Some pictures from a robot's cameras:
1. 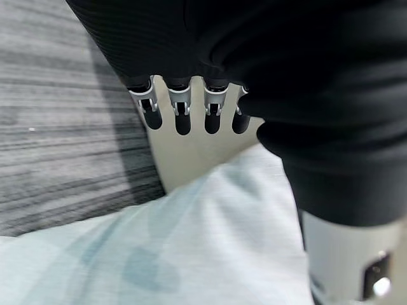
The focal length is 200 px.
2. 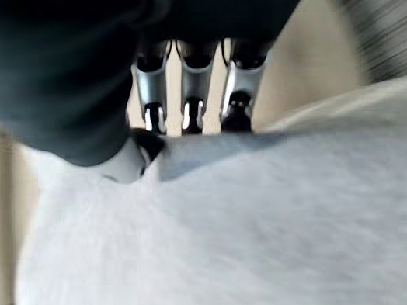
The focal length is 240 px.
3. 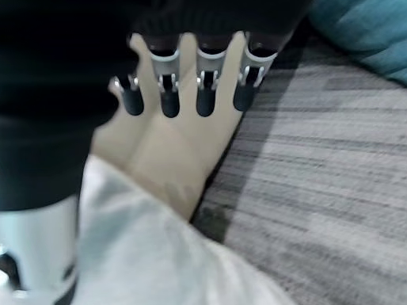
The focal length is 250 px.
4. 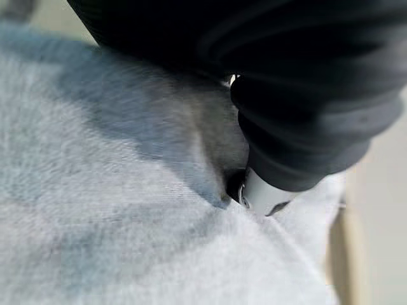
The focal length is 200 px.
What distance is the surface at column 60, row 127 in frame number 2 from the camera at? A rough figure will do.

Around 6 cm.

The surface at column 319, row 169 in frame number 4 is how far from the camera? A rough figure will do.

Around 10 cm.

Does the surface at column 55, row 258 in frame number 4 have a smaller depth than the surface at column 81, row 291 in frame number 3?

Yes.

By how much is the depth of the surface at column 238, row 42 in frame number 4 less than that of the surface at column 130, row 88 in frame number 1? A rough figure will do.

5 cm.

